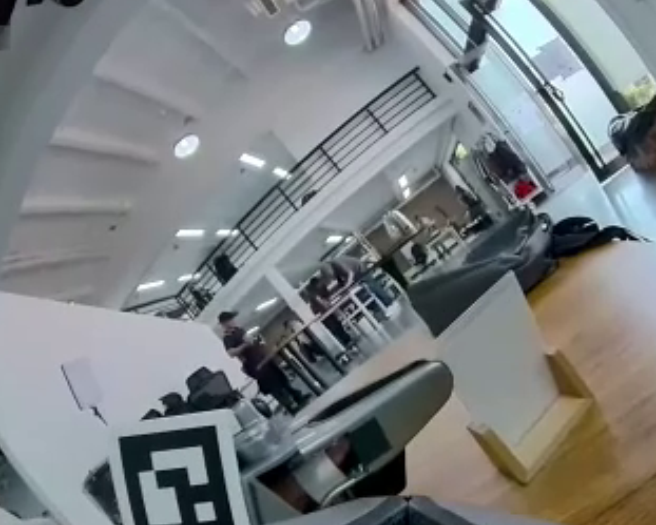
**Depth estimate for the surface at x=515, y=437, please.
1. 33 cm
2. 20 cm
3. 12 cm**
2

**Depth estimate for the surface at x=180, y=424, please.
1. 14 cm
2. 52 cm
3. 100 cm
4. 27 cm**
1

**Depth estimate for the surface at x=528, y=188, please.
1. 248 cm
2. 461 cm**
2

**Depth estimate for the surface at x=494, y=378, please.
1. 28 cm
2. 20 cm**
2

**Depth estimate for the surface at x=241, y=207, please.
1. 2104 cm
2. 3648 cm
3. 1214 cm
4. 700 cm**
4

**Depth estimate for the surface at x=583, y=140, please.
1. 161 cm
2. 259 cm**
2

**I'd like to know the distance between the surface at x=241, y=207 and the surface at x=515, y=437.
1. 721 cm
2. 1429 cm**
1

